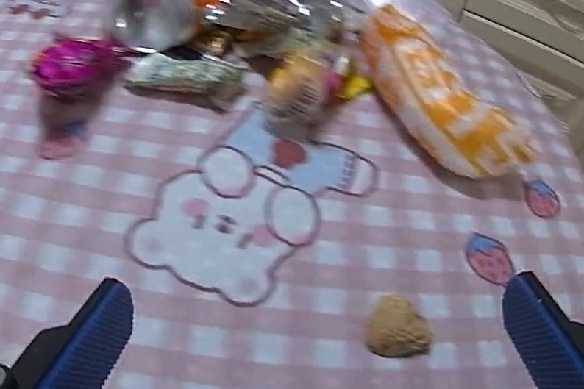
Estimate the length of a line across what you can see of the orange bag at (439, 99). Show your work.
Actual size ≈ 4.2 cm
Edges: (408, 131), (460, 79)
Size in pixels = √((460 - 408)² + (131 - 79)²) = 74 px
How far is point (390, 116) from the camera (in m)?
0.280
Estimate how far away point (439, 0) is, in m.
0.886
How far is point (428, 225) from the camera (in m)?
0.223
